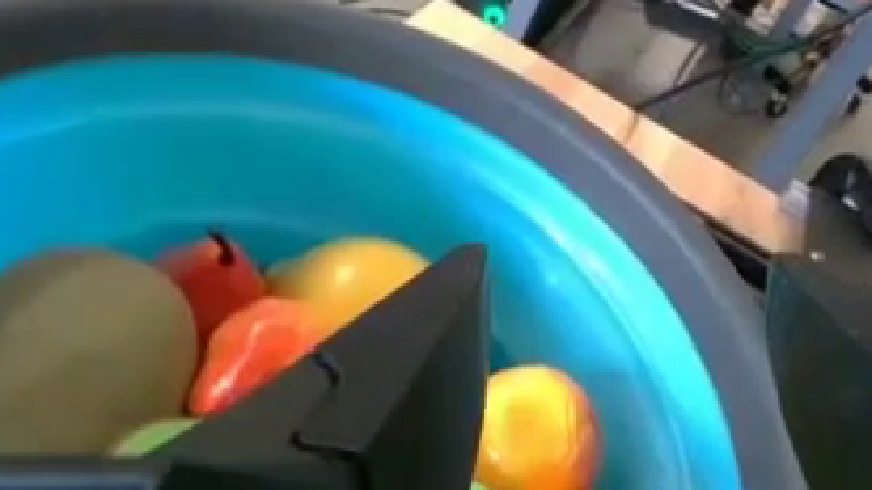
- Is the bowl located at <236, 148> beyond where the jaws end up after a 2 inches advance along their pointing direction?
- yes
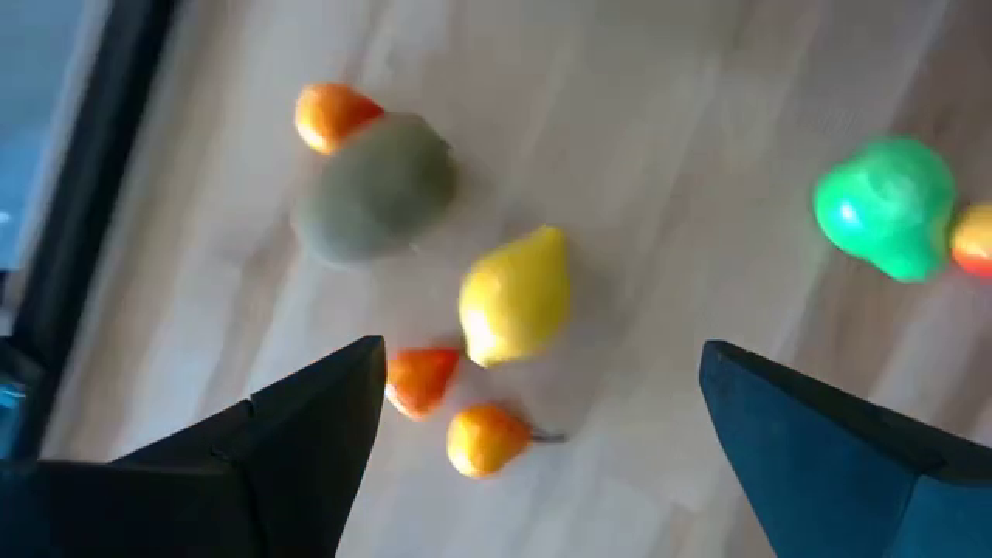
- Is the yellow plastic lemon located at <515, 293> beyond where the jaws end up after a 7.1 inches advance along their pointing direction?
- no
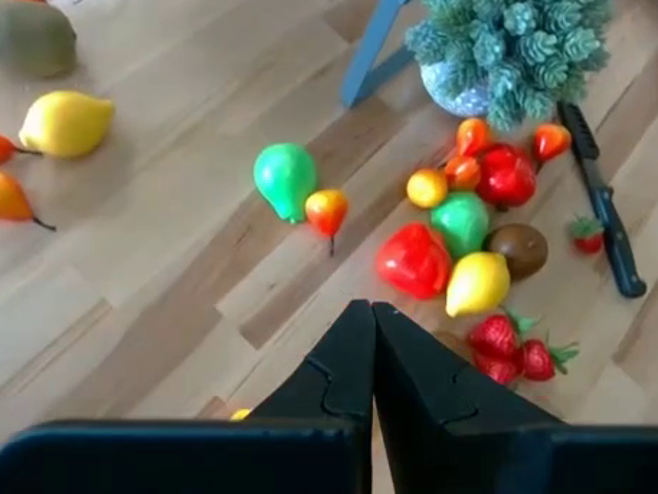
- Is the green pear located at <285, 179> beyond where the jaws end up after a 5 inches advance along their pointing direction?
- yes
